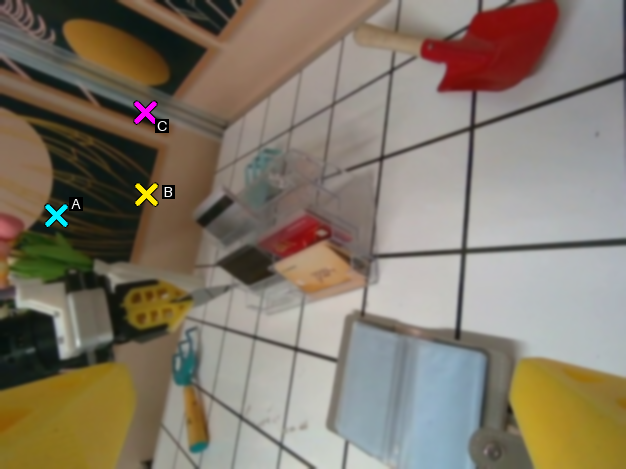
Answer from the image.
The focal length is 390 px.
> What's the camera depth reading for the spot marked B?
About 802mm.
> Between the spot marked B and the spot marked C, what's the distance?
Looks like 174mm.
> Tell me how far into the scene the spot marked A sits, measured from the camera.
The camera is 708mm from the spot marked A.
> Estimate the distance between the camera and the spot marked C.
That's 808mm.
